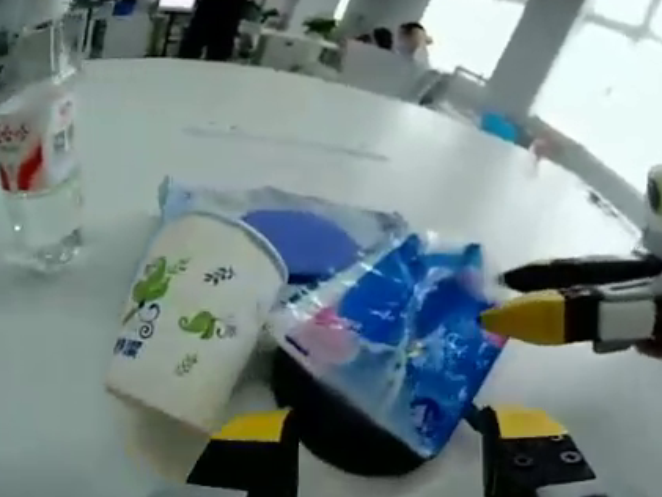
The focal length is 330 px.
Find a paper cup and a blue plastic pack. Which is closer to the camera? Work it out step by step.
Paper cup: pixel (213, 276), depth ≈ 11.5 cm
Blue plastic pack: pixel (426, 365), depth ≈ 16.4 cm
Comparison: 11.5 < 16.4
Closer to the camera: paper cup
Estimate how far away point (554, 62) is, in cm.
209.4
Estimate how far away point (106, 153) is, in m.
0.251
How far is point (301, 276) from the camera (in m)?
0.219
